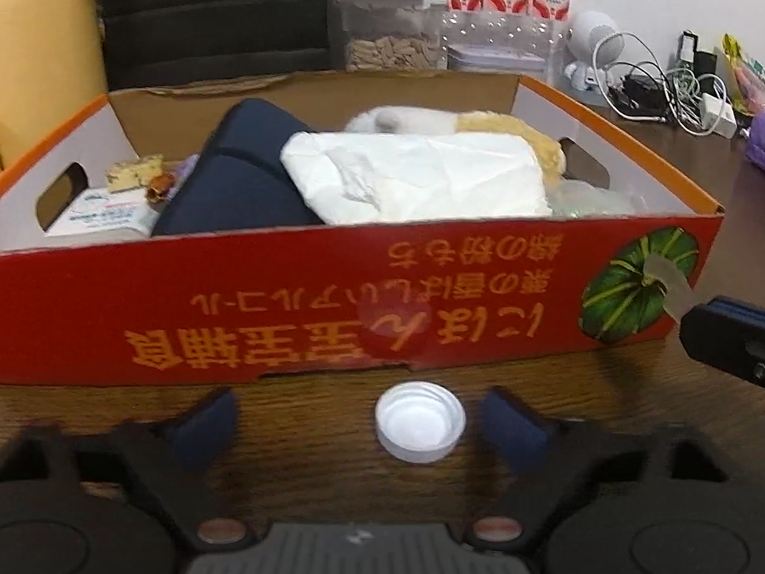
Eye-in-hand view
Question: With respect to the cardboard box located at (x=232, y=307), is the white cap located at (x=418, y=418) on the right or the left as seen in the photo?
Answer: Right

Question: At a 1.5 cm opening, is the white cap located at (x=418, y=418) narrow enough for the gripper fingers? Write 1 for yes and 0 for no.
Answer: 0

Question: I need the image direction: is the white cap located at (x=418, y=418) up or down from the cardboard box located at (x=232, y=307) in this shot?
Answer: Down

